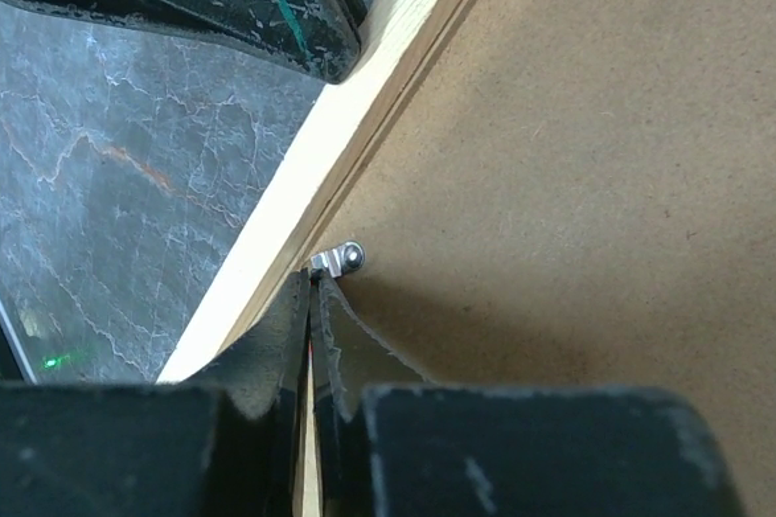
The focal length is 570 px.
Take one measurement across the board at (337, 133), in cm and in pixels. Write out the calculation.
Actual span ≈ 1.8 cm
Edge pixels: (309, 115), (369, 154)
Apparent span = √((369 − 309)² + (154 − 115)²) = 72 px
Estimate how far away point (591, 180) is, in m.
0.11
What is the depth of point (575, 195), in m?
0.11
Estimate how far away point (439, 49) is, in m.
0.12
